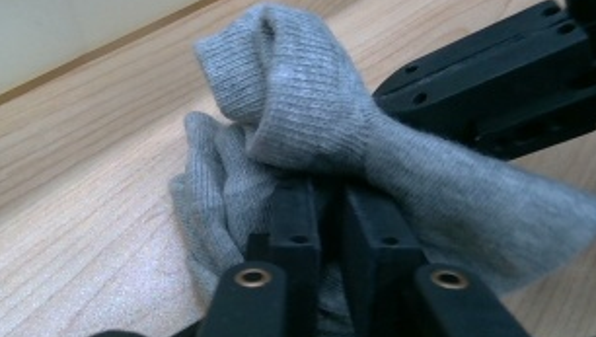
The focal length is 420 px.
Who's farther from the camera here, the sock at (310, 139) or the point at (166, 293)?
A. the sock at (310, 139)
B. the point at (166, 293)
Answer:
B
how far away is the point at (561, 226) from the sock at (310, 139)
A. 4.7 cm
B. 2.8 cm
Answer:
A
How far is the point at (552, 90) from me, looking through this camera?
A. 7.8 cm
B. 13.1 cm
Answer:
A
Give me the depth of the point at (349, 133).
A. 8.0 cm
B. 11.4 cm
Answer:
A
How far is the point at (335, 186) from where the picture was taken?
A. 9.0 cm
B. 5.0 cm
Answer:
A
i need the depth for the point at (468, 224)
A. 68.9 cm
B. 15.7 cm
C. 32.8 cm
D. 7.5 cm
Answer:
D
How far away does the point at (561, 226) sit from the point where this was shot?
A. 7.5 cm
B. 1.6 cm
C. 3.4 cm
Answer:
A
